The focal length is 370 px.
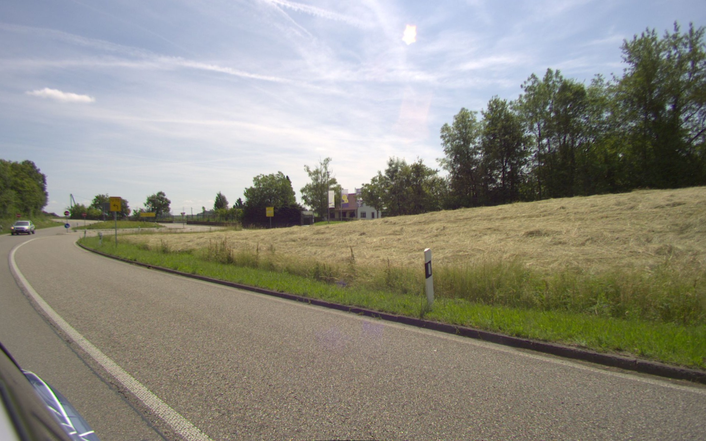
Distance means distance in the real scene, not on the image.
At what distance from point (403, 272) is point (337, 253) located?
4525 mm

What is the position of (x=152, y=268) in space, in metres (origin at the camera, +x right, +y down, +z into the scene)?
(-7.08, 1.76, 13.35)

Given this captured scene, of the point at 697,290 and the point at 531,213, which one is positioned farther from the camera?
the point at 531,213

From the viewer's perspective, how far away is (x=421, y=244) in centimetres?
1297

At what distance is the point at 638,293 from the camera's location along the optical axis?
5.76 meters

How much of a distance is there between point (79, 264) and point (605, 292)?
18.3 m

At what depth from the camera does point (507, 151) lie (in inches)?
1183

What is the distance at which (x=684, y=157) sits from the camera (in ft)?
76.6

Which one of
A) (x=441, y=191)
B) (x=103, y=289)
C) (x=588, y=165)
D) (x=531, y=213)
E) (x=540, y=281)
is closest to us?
(x=540, y=281)

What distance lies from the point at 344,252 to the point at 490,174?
78.9 ft

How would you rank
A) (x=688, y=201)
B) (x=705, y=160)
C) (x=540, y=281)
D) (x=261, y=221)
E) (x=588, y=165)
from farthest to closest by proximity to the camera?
1. (x=261, y=221)
2. (x=588, y=165)
3. (x=705, y=160)
4. (x=688, y=201)
5. (x=540, y=281)

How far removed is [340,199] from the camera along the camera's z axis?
77.3 metres

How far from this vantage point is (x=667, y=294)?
18.9ft

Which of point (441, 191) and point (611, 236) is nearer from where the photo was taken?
point (611, 236)

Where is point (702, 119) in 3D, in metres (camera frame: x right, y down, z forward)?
(20.57, -5.59, 21.23)

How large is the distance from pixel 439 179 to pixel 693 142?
17.8 m

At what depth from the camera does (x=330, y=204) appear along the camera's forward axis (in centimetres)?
6572

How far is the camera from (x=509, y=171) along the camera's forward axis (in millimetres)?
32223

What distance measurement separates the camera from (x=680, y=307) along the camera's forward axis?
5.58m

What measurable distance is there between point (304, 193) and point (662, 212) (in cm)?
6899

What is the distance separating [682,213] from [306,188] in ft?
234

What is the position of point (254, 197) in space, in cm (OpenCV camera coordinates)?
(-1984, -454, 7816)

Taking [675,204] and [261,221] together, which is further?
[261,221]
